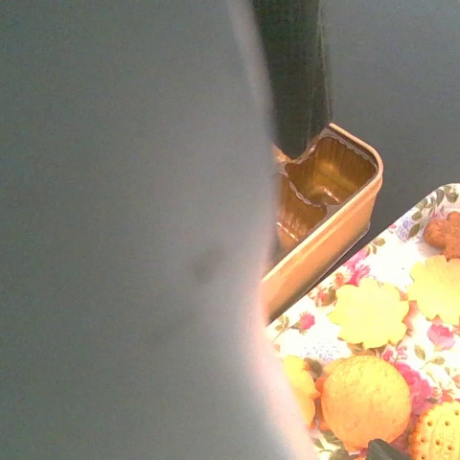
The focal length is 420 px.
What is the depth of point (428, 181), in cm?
29.7
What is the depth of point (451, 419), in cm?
19.9
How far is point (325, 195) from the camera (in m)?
0.285
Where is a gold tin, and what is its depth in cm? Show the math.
Pixel: (331, 181)
Opposite edges: (276, 219), (367, 228)
Apparent span = sqrt((367 - 276)**2 + (228 - 219)**2) = 91 px
Physical span ~ 5.9 cm
Distance = focal length * physical span / apparent span = 420 * 5.9 / 91 = 27.2 cm
